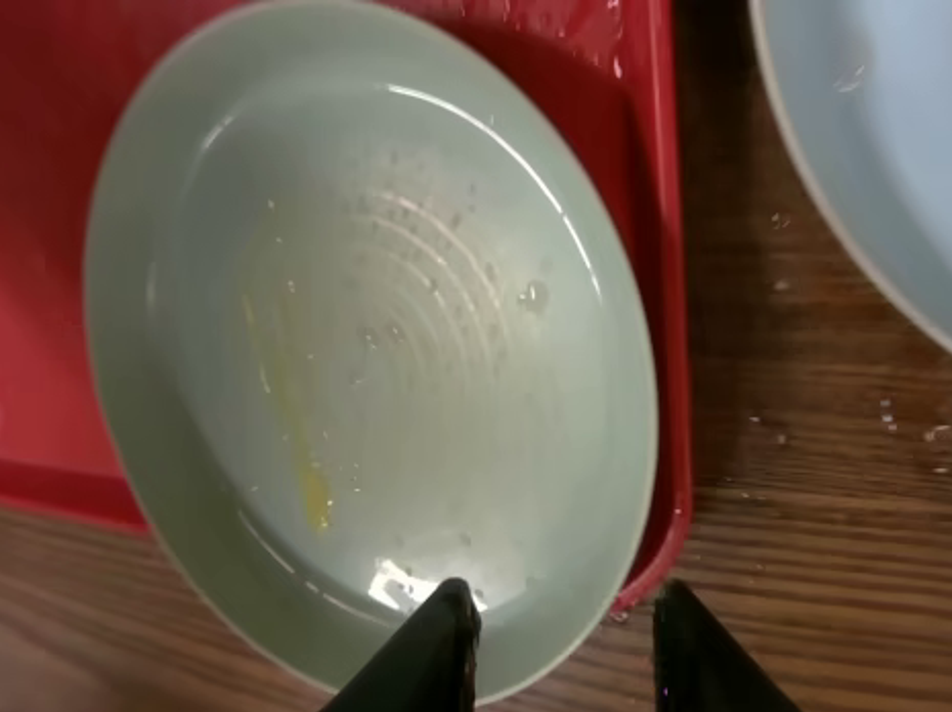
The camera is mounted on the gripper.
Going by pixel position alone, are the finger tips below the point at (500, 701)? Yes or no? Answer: no
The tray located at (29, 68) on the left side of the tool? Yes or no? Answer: yes
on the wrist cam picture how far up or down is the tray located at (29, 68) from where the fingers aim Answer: 2.8 in up
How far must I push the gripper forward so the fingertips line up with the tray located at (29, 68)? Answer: 6.6 in
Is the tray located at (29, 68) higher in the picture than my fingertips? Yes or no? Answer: yes
